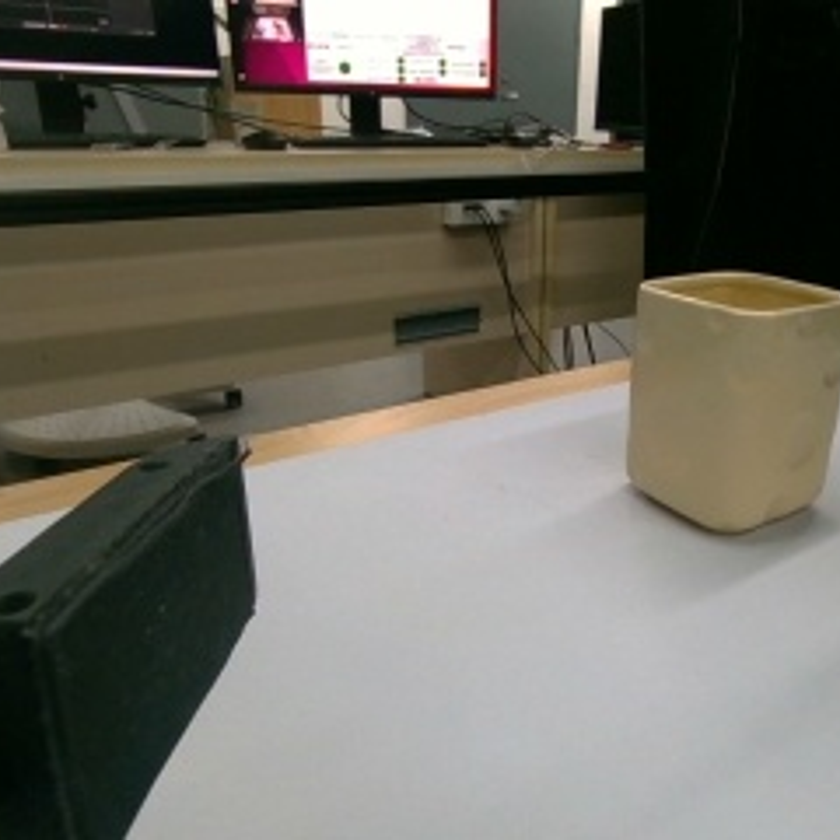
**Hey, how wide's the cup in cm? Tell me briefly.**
About 9.7 cm.

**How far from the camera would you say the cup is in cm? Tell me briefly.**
About 32.1 cm from the camera.

